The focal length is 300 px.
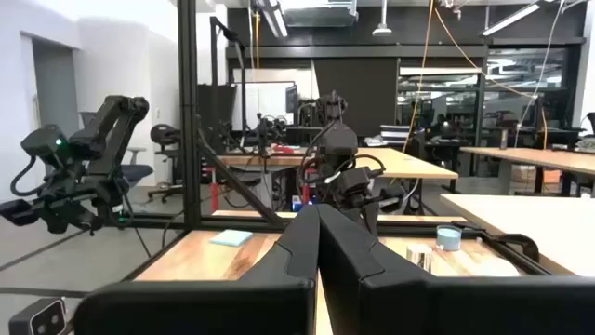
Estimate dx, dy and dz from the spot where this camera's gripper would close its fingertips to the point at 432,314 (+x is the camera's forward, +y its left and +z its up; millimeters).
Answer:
(-71, -7, 0)

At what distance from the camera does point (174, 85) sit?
160.10 inches

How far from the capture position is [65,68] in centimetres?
352.0

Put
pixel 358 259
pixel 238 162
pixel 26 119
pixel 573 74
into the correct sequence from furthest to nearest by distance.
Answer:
pixel 573 74 → pixel 26 119 → pixel 238 162 → pixel 358 259

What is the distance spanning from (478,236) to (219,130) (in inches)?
88.07

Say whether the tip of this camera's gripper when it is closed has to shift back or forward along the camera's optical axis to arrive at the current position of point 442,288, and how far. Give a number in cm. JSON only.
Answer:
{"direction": "back", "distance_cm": 7.2}

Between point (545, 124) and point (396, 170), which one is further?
point (545, 124)

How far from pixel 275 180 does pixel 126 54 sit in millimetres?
2675

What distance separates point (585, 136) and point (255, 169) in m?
3.433

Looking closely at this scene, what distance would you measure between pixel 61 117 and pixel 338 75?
11.772 ft

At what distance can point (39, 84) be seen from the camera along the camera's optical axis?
324.0cm

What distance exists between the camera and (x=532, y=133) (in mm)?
3515

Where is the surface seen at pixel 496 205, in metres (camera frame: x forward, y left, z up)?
(1.006, -0.673, -0.134)

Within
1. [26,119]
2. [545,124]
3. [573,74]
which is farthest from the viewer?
[573,74]

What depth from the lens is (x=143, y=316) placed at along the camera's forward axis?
0.112ft

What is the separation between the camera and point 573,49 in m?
4.144

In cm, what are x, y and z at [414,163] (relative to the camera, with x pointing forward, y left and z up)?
(213.7, -83.5, 1.2)

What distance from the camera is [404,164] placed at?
2.080m

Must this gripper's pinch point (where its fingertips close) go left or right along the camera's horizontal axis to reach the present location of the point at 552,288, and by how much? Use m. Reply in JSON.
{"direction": "right", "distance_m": 0.020}

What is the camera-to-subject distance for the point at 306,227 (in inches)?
3.33

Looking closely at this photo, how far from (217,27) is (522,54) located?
424.3 centimetres

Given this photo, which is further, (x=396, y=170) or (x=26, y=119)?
(x=26, y=119)

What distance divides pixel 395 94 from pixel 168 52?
10.496ft

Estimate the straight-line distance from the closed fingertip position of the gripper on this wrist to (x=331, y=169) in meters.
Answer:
0.493

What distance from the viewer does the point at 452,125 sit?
14.104ft

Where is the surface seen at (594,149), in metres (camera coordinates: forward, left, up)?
(2.847, -2.835, 0.147)

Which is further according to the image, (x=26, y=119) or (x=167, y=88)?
(x=167, y=88)
